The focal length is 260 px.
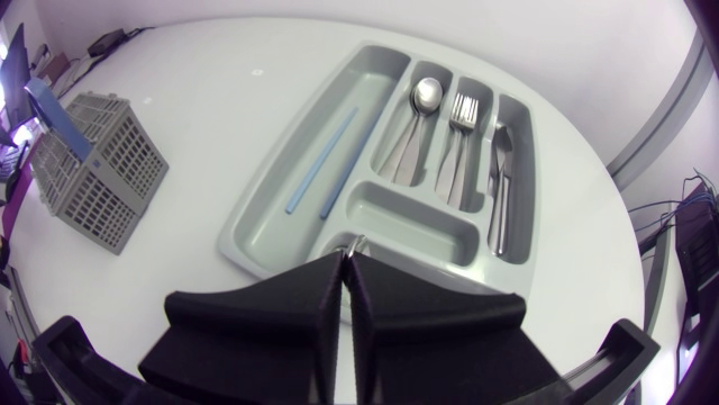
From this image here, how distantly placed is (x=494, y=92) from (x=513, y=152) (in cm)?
9.1

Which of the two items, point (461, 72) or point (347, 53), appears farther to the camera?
point (347, 53)

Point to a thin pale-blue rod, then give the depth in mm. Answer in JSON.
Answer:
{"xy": [320, 160], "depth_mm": 293}

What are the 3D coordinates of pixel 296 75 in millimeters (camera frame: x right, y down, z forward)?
(-87, -187, 386)

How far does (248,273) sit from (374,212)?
0.451ft

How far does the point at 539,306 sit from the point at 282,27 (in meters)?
0.699

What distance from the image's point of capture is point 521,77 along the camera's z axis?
485 millimetres

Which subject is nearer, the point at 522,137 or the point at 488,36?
the point at 522,137

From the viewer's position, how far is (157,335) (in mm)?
175

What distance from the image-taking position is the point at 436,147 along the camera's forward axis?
28.4 cm

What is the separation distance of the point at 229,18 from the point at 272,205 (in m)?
0.647

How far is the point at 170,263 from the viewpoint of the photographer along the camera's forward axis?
218mm

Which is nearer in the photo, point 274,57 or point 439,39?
point 274,57

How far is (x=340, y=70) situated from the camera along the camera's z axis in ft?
0.998

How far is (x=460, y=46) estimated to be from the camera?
0.493 metres

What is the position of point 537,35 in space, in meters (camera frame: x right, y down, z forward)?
(0.428, -0.350, 0.380)

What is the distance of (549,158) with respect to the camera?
329 millimetres

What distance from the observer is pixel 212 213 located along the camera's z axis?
0.253 m

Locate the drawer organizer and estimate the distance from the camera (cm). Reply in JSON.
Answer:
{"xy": [261, 246], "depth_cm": 23.6}
